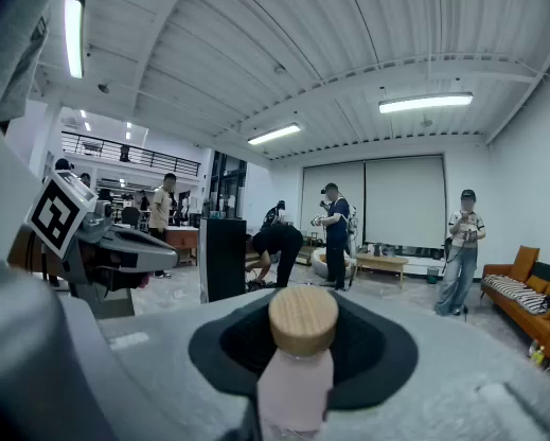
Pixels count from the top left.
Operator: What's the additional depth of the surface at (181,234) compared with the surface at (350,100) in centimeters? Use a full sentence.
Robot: The depth of the surface at (181,234) exceeds that of the surface at (350,100) by 147 centimeters.
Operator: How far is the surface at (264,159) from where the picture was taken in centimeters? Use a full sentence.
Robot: By my estimate, the surface at (264,159) is 489 centimeters from the camera.
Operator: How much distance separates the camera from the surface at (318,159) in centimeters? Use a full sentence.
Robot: In camera coordinates, the surface at (318,159) has a depth of 399 centimeters.
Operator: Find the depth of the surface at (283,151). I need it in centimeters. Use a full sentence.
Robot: Seen from the camera, the surface at (283,151) lies at a depth of 426 centimeters.
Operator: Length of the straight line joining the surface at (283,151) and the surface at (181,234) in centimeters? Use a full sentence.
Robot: From the surface at (283,151) to the surface at (181,234) it is 334 centimeters.
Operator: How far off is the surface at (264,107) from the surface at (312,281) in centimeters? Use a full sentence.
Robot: Taking depth into account, the surface at (312,281) and the surface at (264,107) are 323 centimeters apart.
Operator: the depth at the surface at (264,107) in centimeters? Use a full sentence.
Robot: In camera coordinates, the surface at (264,107) has a depth of 241 centimeters.
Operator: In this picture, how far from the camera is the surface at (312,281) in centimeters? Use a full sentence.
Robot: The distance from the camera to the surface at (312,281) is 279 centimeters.
